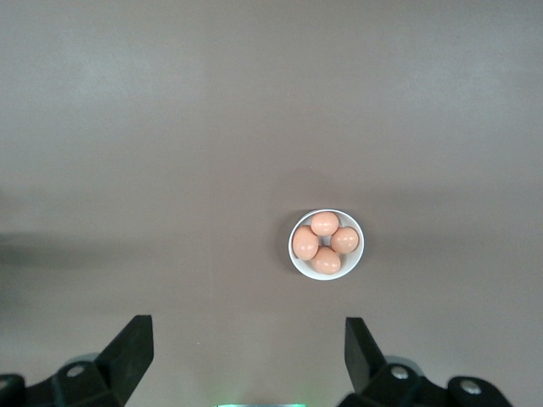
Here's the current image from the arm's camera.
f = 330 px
Distance from the claw tips to the bowl seen at x=302, y=265 is estimated at 374mm.
